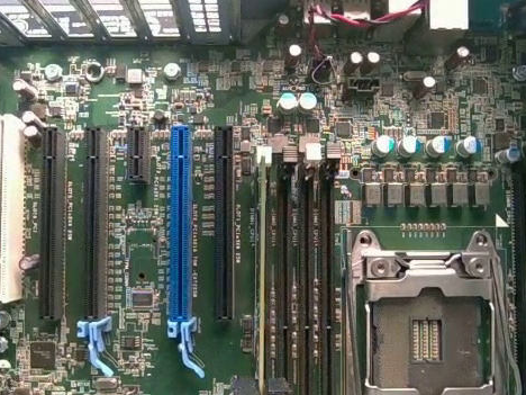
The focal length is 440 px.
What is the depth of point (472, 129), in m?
0.22
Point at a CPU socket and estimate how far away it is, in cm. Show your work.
Pixel: (426, 340)
Endpoints: (350, 339), (498, 341)
Apparent size = √((498 − 350)² + (341 − 339)²) = 148 px
Actual size ≈ 7.1 cm
Depth = focal length × actual size ÷ apparent size = 440 × 7.1 ÷ 148 = 21.1 cm
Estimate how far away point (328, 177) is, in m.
0.21
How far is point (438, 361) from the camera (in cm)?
20.8
